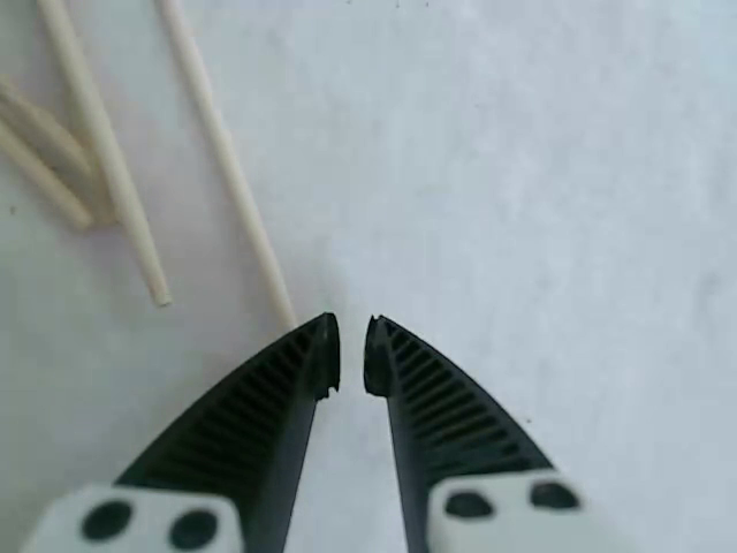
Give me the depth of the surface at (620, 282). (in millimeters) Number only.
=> 177
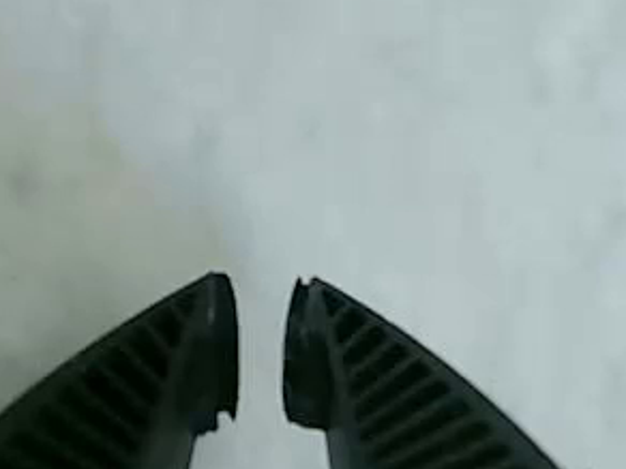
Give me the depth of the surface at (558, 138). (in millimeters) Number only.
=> 171
